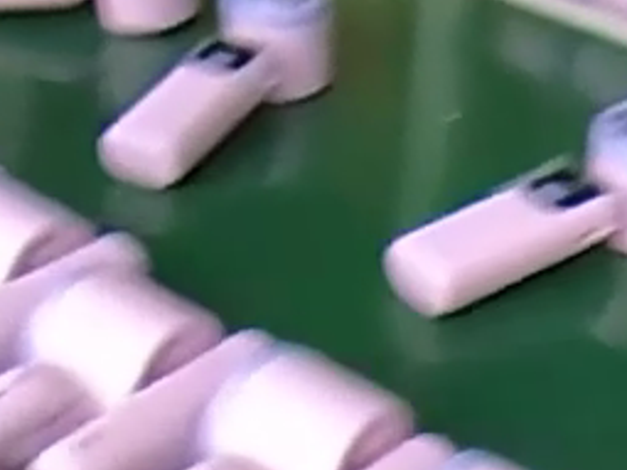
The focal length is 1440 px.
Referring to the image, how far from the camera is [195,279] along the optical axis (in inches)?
30.71

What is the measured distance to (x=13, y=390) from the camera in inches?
19.61

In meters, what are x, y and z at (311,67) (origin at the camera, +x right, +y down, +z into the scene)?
(-0.001, -0.090, 0.798)

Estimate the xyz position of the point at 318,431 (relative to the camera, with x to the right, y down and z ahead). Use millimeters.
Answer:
(2, 66, 479)

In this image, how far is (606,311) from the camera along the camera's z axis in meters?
0.683

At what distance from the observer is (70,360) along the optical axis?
511 millimetres

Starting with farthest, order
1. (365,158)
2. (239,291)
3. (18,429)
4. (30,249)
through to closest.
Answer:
(365,158)
(239,291)
(30,249)
(18,429)

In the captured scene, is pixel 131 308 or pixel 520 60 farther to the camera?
pixel 520 60

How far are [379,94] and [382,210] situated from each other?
0.302 ft

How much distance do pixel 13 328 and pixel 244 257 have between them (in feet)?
0.917

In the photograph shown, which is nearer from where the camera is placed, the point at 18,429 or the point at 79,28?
the point at 18,429

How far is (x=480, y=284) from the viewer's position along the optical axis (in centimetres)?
62.5

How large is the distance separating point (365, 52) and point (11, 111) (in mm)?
375

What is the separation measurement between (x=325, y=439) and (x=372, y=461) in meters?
0.017

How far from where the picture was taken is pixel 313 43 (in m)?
0.796

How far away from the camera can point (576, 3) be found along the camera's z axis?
2.914ft

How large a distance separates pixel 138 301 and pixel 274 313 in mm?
290

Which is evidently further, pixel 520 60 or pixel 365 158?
pixel 365 158

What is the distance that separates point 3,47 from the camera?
33.93 inches

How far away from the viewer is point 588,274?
67.2cm

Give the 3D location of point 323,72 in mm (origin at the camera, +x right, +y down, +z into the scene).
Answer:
(6, -88, 802)

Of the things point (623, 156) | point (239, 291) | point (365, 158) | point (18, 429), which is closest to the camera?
point (18, 429)

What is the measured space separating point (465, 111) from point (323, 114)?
186 mm
